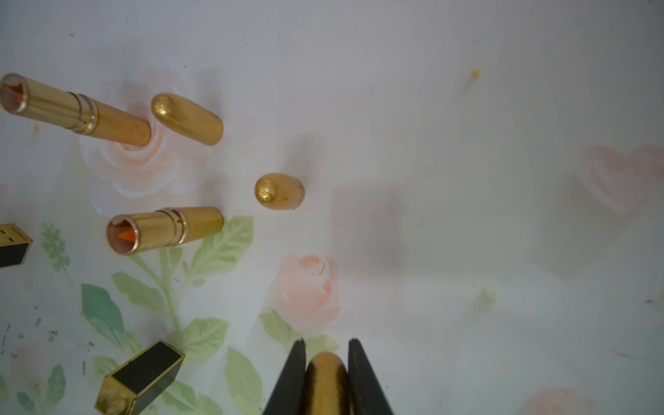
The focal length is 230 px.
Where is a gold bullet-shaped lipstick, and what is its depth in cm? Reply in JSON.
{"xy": [114, 130], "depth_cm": 13.5}
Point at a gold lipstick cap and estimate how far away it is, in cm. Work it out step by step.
Pixel: (178, 113)
Opposite edges: (179, 133), (194, 102)
Apparent size = sqrt((194 - 179)^2 + (133 - 102)^2) = 34 px
True size: about 1.8 cm
Depth = focal length * true size / apparent size = 230 * 1.8 / 34 = 12.2 cm
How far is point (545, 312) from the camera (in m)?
0.128
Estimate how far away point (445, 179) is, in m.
0.130
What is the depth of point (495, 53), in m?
0.121
